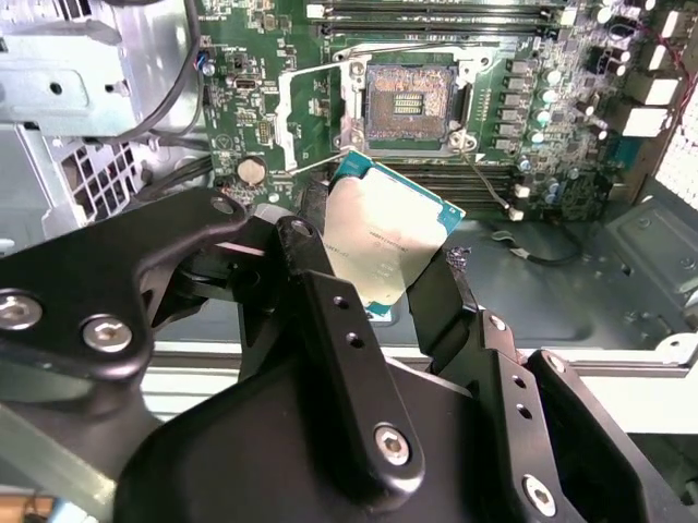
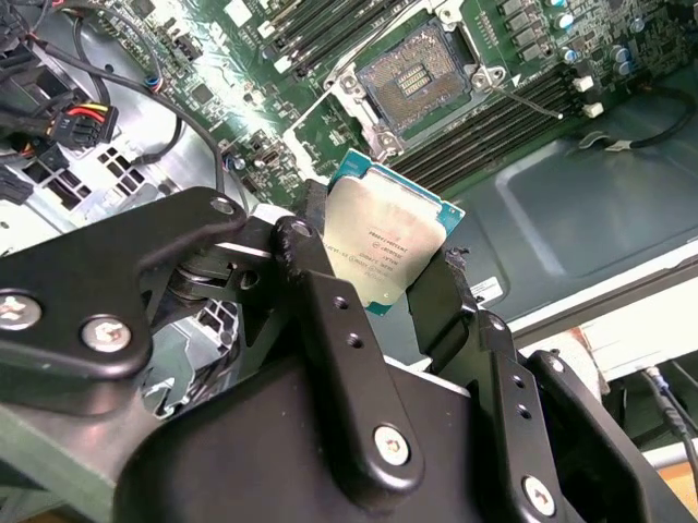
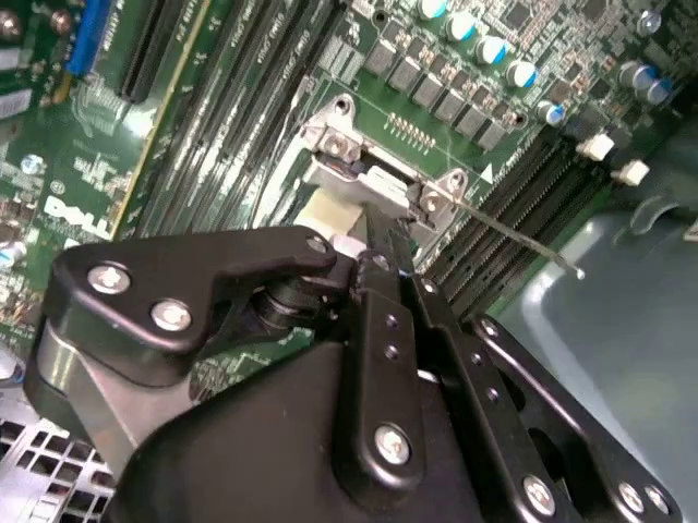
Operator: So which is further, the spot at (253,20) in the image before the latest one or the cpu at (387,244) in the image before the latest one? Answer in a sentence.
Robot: The spot at (253,20) in the image before the latest one sits farther back.
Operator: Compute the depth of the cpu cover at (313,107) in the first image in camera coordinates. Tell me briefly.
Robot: 30.0 cm.
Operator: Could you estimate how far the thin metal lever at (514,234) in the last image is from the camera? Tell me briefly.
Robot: Depth: 14.0 cm.
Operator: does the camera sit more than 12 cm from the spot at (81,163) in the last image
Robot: Yes.
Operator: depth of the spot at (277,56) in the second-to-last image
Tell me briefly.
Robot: 27.0 cm.
